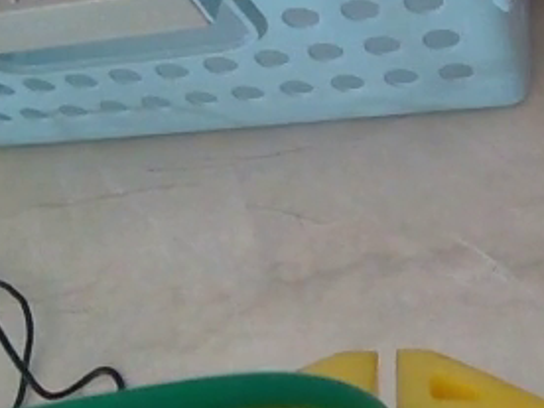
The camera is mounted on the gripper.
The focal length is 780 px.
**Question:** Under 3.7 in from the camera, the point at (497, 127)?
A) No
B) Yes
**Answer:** A)

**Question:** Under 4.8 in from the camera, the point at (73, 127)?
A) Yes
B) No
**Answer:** B)

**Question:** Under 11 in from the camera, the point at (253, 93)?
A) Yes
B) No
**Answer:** A)

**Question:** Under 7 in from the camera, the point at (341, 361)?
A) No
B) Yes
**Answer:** B)

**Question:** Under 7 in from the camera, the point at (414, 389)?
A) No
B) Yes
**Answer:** B)

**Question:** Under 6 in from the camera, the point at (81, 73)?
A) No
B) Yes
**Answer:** A)

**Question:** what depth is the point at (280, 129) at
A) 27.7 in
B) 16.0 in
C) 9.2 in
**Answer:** C)

